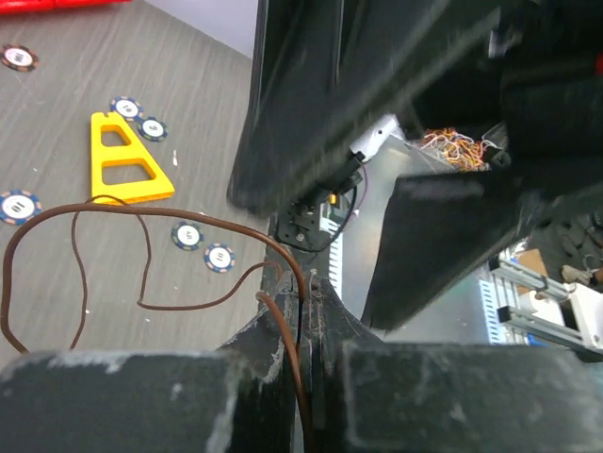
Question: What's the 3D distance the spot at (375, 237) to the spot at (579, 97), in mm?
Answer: They're about 576mm apart.

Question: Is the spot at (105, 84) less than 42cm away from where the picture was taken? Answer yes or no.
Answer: No

